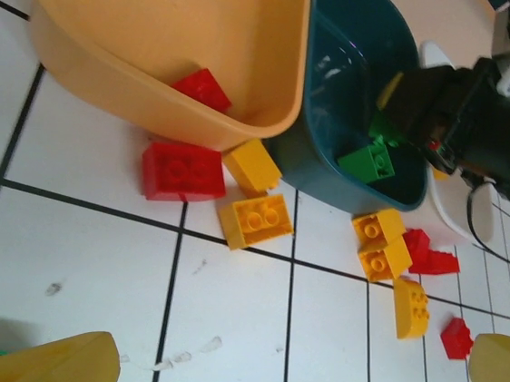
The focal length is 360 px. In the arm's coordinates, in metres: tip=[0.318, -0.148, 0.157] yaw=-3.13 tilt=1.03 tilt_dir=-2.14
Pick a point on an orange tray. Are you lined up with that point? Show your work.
Orange tray: pixel (181, 46)
Spot straight below the gripper: (113, 346)
Error right in the picture: about 0.012 m
Error up in the picture: about 0.214 m
Picture right, in the arm's axes = (cos(yaw), sin(yaw)) = (cos(-3.13), sin(-3.13)) = (-1.000, -0.012)
Picture up, in the arm's axes = (-sin(yaw), cos(yaw)) = (0.012, -1.000)
Move = error right * picture right + error up * picture up = 0.012 * (-1.000, -0.012) + 0.214 * (0.012, -1.000) = (-0.009, -0.214) m
Target = tip + move = (0.318, -0.148) + (-0.009, -0.214) = (0.309, -0.362) m
Distance to move = sqrt((-0.009)^2 + (-0.214)^2) = 0.214 m
Lined up (within 0.02 m)? 0.214 >= 0.02, so no
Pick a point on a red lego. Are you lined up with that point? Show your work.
Red lego: pixel (202, 89)
Spot straight below the gripper: (113, 346)
Error right in the picture: about 0.026 m
Error up in the picture: about 0.172 m
Picture right, in the arm's axes = (cos(yaw), sin(yaw)) = (cos(-3.13), sin(-3.13)) = (-1.000, -0.012)
Picture up, in the arm's axes = (-sin(yaw), cos(yaw)) = (0.012, -1.000)
Move = error right * picture right + error up * picture up = 0.026 * (-1.000, -0.012) + 0.172 * (0.012, -1.000) = (-0.024, -0.172) m
Target = tip + move = (0.318, -0.148) + (-0.024, -0.172) = (0.294, -0.320) m
Distance to move = sqrt((-0.024)^2 + (-0.172)^2) = 0.174 m
Lined up (within 0.02 m)? 0.174 >= 0.02, so no
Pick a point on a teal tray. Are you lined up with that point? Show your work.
Teal tray: pixel (337, 82)
Spot straight below the gripper: (113, 346)
Error right in the picture: about 0.188 m
Error up in the picture: about 0.277 m
Picture right, in the arm's axes = (cos(yaw), sin(yaw)) = (cos(-3.13), sin(-3.13)) = (-1.000, -0.012)
Picture up, in the arm's axes = (-sin(yaw), cos(yaw)) = (0.012, -1.000)
Move = error right * picture right + error up * picture up = 0.188 * (-1.000, -0.012) + 0.277 * (0.012, -1.000) = (-0.185, -0.279) m
Target = tip + move = (0.318, -0.148) + (-0.185, -0.279) = (0.133, -0.427) m
Distance to move = sqrt((-0.185)^2 + (-0.279)^2) = 0.335 m
Lined up (within 0.02 m)? 0.335 >= 0.02, so no
